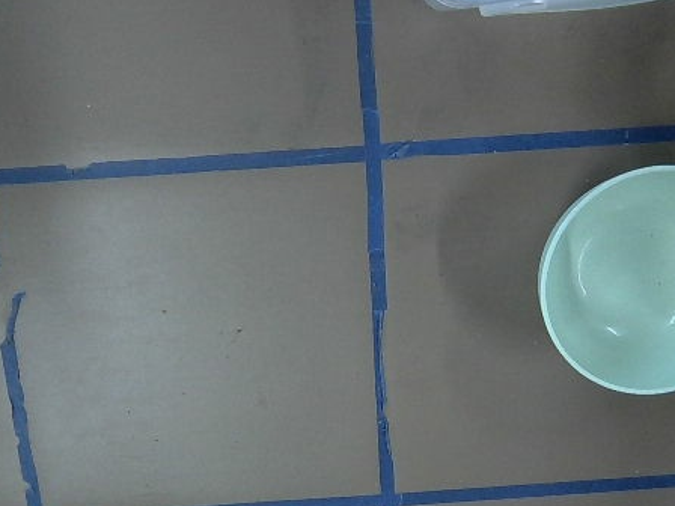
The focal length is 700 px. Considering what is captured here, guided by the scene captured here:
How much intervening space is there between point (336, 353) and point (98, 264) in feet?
0.536

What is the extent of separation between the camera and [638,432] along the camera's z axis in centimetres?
47.3

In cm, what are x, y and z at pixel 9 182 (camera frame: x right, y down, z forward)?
(-20.4, -4.3, 44.3)

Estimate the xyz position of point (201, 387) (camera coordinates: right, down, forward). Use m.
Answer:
(-0.091, 0.090, 0.467)

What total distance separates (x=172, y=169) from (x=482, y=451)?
279mm

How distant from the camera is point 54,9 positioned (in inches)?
16.72

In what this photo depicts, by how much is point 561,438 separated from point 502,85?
0.789 ft

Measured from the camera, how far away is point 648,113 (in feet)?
1.428

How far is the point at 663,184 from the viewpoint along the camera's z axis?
407mm

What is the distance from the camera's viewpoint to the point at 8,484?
0.479 m

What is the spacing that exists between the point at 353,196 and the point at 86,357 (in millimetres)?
205

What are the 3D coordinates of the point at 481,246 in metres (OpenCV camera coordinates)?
(0.093, -0.004, 0.450)

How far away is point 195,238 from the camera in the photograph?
0.449 metres

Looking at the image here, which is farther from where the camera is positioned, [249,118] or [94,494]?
[94,494]

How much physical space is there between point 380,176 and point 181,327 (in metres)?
0.162

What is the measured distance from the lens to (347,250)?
45.0 centimetres

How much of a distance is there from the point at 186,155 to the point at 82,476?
0.232 m

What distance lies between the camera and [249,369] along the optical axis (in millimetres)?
465

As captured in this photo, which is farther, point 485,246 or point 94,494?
point 94,494

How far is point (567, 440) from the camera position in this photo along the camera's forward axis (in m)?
0.474

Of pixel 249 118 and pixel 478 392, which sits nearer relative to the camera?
pixel 249 118
